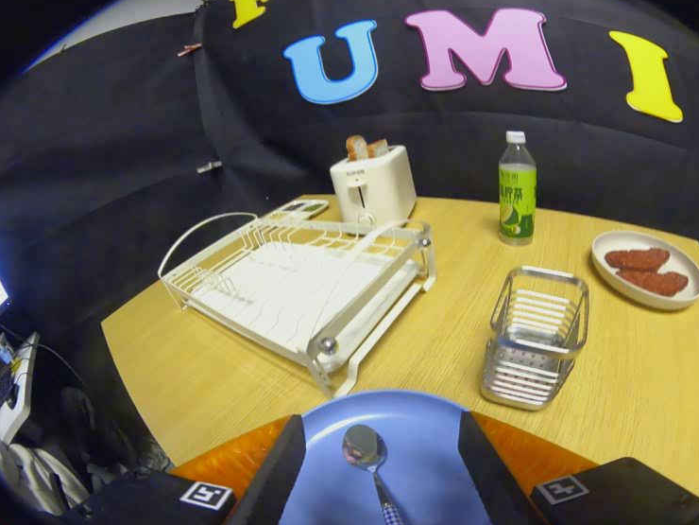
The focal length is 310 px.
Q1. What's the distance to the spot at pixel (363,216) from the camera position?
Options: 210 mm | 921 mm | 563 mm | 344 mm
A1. 563 mm

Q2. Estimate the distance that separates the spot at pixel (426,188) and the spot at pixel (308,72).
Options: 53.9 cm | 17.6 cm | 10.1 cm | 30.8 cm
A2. 53.9 cm

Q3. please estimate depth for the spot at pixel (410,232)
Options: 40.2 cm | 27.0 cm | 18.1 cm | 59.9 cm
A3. 40.2 cm

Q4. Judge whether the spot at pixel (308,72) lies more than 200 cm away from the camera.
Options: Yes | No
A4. No

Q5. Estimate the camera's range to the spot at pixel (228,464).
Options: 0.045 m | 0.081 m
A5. 0.081 m

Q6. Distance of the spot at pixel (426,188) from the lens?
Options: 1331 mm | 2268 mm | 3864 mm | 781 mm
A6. 781 mm

